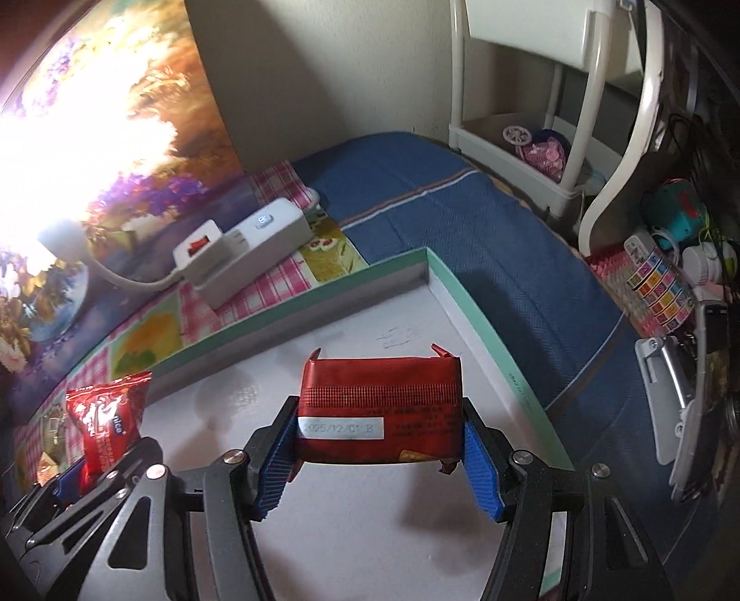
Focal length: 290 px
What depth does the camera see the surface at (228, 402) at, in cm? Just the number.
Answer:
17.9
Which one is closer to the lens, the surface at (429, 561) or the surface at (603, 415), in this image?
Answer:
surface at (429, 561)
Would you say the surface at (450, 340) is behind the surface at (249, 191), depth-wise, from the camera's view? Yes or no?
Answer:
No.
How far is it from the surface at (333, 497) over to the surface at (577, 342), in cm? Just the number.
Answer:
20.5
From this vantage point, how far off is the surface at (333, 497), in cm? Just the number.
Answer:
14.6
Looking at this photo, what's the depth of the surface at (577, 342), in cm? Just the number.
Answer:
17.9
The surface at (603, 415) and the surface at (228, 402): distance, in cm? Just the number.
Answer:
27.3
